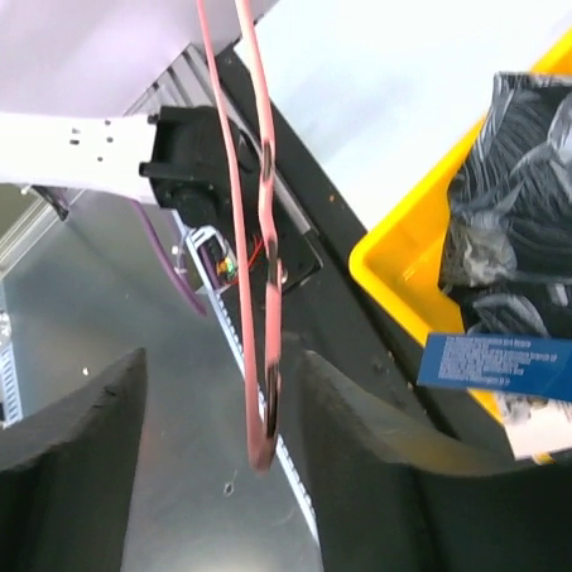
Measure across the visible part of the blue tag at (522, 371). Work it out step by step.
Physical size: about 3.3 cm
Opposite edges: (520, 393), (527, 337)
Size in the image = sqrt((527 - 520)^2 + (393 - 337)^2) = 56 px
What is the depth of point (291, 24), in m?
0.571
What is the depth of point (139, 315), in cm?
58.9
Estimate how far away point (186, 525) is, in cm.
46.3
